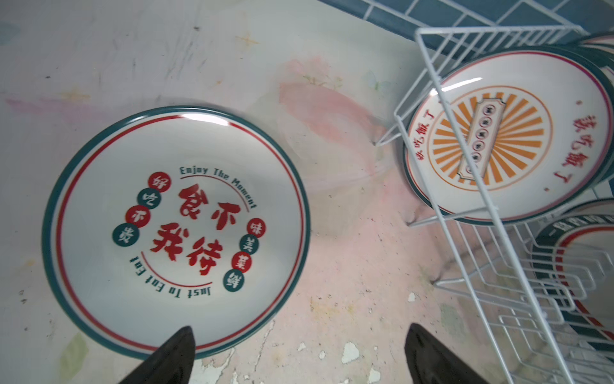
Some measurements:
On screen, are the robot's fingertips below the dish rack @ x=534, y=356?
no
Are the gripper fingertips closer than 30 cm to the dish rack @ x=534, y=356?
no
